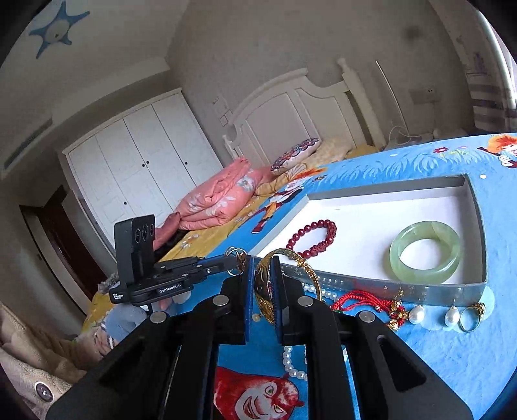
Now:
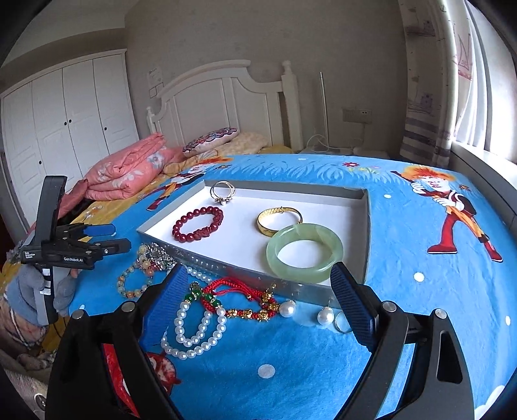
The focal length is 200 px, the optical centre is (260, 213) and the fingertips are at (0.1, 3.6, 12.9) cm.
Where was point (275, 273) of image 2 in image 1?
[400, 279]
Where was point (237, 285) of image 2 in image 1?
[365, 298]
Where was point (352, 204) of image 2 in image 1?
[455, 192]
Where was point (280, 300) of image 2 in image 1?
[408, 307]
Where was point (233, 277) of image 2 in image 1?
[359, 289]
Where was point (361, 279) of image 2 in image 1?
[481, 272]
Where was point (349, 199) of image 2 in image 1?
[451, 188]
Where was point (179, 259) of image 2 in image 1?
[299, 278]
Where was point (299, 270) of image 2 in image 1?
[426, 272]
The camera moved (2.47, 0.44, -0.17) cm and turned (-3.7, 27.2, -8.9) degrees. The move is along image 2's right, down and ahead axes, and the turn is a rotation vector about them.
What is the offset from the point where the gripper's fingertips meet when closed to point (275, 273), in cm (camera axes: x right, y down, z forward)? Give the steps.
In image 1: (400, 279)
Lens distortion: too large to triangulate
Estimated depth ≈ 18.4 cm
Right of the camera ≈ 1.4 cm
Down from the camera ≈ 5.7 cm
Offset = (right, down, depth) - fingertips = (1.4, 5.7, 18.4) - (0.1, 3.6, 12.9) = (1.3, 2.1, 5.5) cm
Is that point where the fingertips would close? no
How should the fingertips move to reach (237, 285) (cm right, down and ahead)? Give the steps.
In image 1: (365, 298)
Lens distortion: too large to triangulate
Estimated depth ≈ 18.1 cm
Right of the camera ≈ -2.1 cm
Down from the camera ≈ 6.9 cm
Offset = (right, down, depth) - fingertips = (-2.1, 6.9, 18.1) - (0.1, 3.6, 12.9) = (-2.2, 3.3, 5.2) cm
Is that point where the fingertips would close? no
